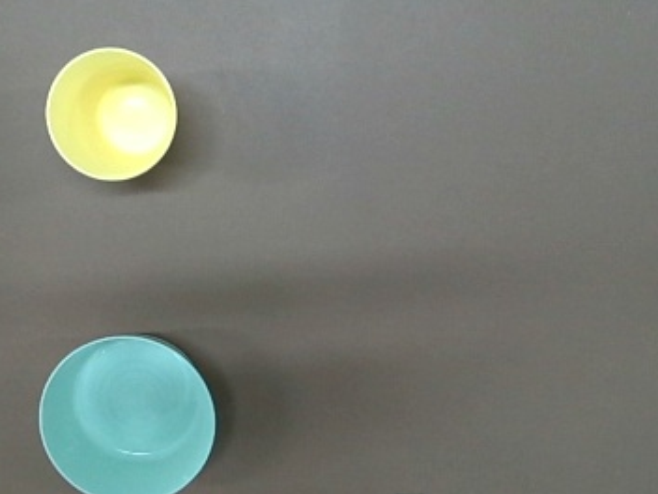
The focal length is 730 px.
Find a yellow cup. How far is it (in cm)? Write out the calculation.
Position in the image: (113, 103)
Opposite edges: (111, 49), (111, 180)
Size in the image = 180 - 49 = 131 px
Actual size: about 8.4 cm
Depth = focal length * actual size / size in the image = 730 * 8.4 / 131 = 46.8 cm
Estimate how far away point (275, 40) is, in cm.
49.2
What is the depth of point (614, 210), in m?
0.499
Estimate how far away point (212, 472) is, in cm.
54.2
